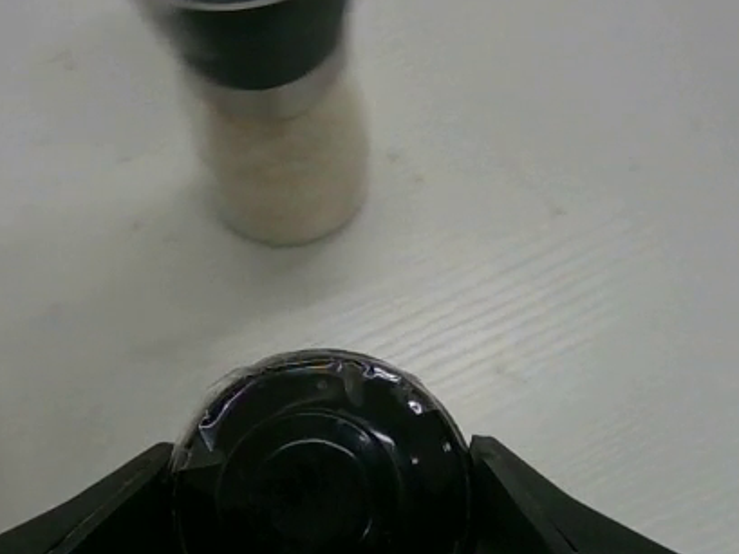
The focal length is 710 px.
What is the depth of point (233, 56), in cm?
16.8
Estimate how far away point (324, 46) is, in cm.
17.9
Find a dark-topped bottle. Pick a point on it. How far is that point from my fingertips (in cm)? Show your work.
Where the fingertips would meet: at (326, 457), depth ≈ 14.9 cm
Dark-topped bottle: at (320, 507), depth ≈ 11.9 cm
Forward = object depth − fingertip depth = 11.9 − 14.9 = -3.0 cm
Right of the fingertips ≈ 0.0 cm
Down from the fingertips ≈ 0.5 cm
Distance = √(forward² + right² + down²) = √((-3.0)² + 0.0² + 0.5²) = 3.0 cm
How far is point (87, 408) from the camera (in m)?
0.258
